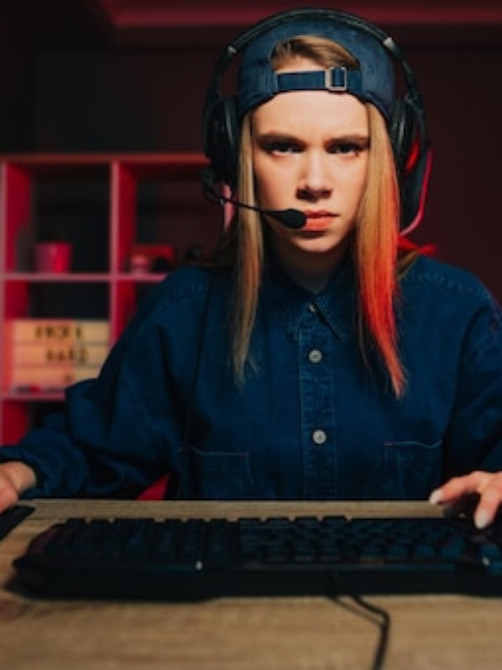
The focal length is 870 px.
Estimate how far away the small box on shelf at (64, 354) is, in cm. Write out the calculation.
Endpoints: (6, 352), (108, 352)
Real span ~ 34.0 cm
Span in pixels = 108 - 6 = 102 px
Depth = focal length * real span / span in pixels = 870 * 34.0 / 102 = 290.0 cm
